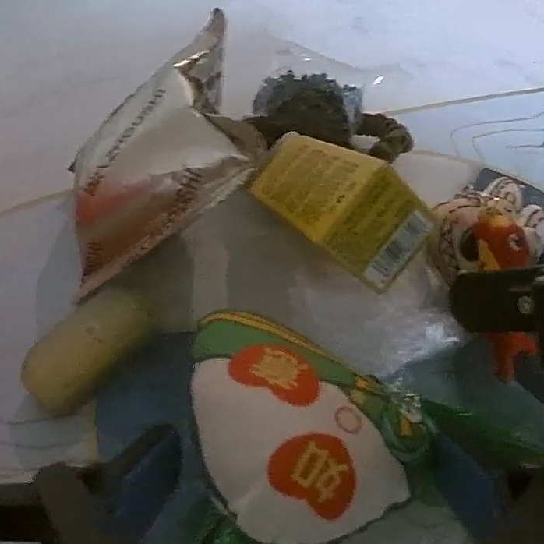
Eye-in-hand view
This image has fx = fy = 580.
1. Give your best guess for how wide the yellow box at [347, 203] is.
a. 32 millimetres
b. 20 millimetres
a
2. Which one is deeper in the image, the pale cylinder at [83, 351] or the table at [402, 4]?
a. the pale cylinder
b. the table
b
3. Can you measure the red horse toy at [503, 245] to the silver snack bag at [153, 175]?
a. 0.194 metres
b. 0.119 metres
b
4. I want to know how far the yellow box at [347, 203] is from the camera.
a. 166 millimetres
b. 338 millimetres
a
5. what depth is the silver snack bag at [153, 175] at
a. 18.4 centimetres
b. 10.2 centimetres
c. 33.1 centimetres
a
